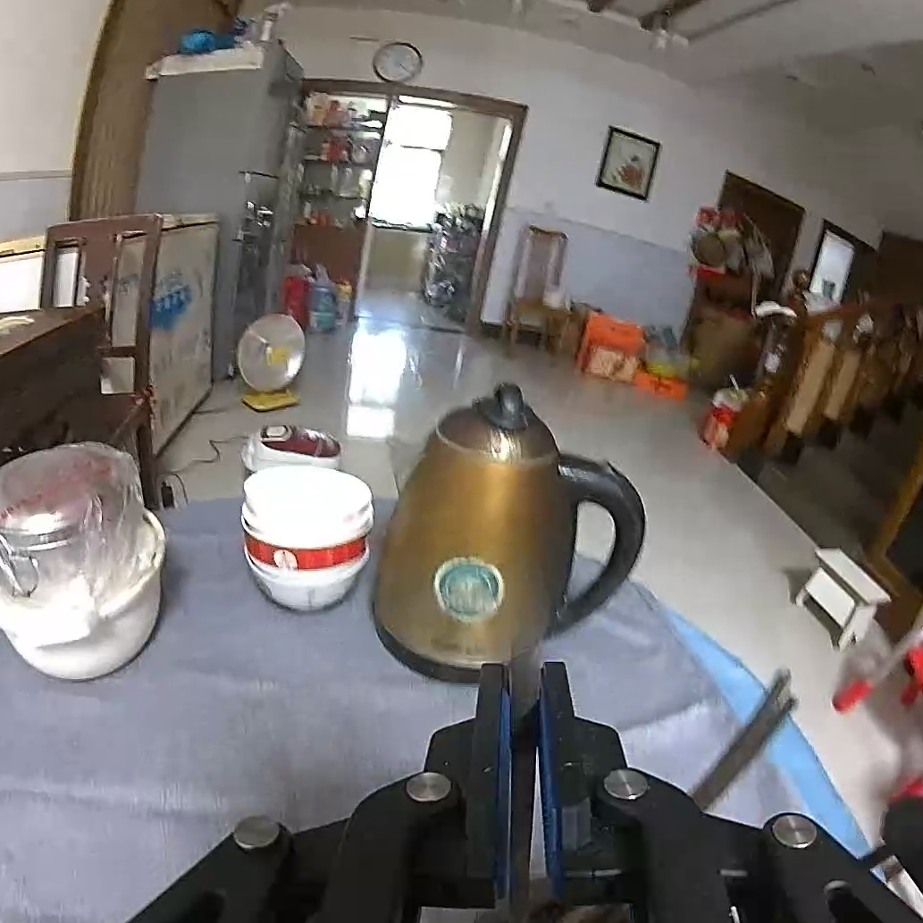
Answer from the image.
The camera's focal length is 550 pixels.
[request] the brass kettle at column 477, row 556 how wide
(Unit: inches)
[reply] 8.6 inches wide.
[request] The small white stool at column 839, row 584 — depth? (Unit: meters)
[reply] Estimated at 1.656 meters.
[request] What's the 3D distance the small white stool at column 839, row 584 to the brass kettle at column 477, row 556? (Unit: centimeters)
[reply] ~171.5 centimeters
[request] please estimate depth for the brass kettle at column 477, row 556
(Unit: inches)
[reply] About 15.7 inches from the camera.
